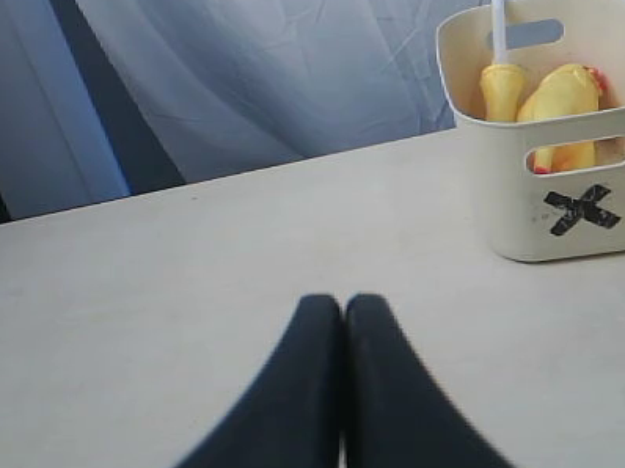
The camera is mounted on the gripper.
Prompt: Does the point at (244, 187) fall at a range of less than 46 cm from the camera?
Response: No.

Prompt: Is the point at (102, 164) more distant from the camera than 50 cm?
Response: Yes.

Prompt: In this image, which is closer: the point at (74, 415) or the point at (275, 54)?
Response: The point at (74, 415).

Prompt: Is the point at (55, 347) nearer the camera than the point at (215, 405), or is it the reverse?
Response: The point at (215, 405).

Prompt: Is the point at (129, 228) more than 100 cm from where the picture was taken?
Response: No.

